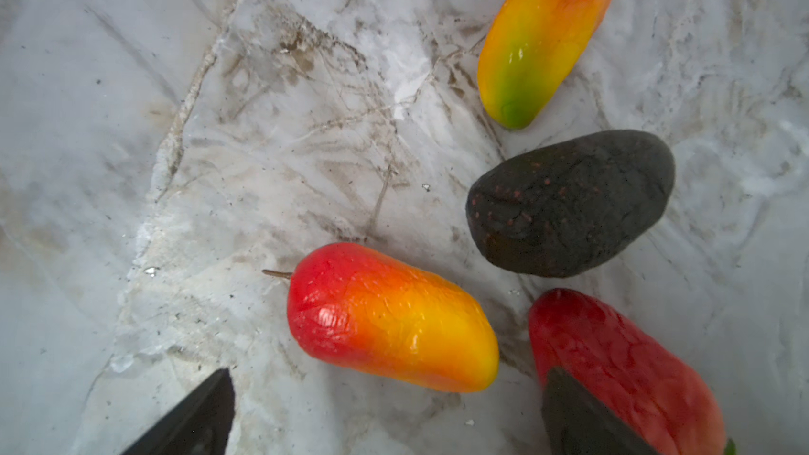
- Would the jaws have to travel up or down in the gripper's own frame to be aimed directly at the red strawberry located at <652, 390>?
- down
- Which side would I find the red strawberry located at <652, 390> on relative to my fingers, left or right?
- right
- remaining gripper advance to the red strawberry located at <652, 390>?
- 0.012 m
